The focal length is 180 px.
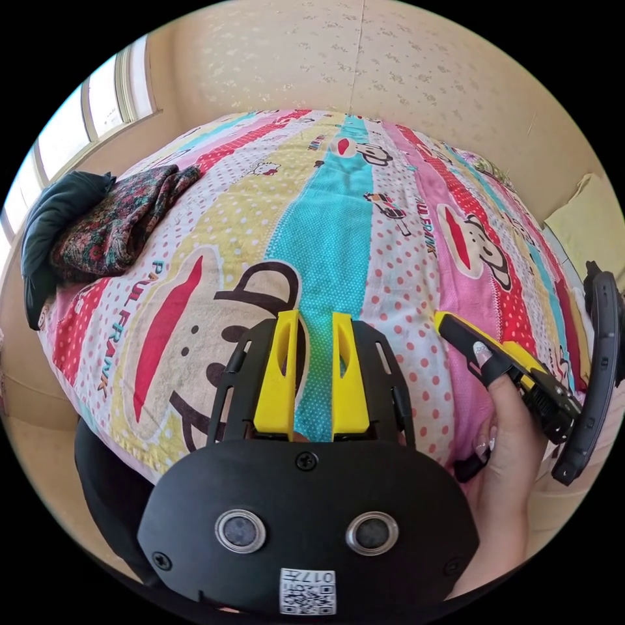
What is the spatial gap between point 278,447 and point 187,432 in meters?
0.115

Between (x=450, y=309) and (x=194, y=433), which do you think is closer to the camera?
(x=194, y=433)

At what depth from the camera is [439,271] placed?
0.689 ft

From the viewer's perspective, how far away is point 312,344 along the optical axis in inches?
5.85

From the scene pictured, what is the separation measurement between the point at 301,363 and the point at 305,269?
0.090m

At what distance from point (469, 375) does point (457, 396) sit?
3.0 cm

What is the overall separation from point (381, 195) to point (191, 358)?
1.135 feet

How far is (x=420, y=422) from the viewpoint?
0.405ft

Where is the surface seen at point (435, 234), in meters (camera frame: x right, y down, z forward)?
(0.196, -0.137, 0.241)

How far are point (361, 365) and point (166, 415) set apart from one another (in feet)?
0.504

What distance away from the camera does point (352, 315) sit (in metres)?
0.162

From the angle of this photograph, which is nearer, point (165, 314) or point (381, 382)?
point (381, 382)

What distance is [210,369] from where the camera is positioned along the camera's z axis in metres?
0.126

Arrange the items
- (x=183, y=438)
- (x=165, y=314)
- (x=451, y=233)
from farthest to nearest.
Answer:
(x=451, y=233) → (x=165, y=314) → (x=183, y=438)

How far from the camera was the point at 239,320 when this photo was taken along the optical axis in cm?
14.6

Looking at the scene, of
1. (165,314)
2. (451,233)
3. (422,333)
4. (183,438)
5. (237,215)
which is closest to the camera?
(183,438)

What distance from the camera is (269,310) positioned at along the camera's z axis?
154 mm

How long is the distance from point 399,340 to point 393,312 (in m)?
0.029

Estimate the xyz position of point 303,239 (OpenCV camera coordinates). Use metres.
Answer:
(-0.013, -0.086, 0.188)

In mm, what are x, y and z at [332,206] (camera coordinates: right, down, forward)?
(23, -152, 220)

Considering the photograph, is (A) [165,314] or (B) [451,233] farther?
(B) [451,233]

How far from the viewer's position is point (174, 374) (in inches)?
4.70

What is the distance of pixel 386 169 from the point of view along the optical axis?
312 millimetres
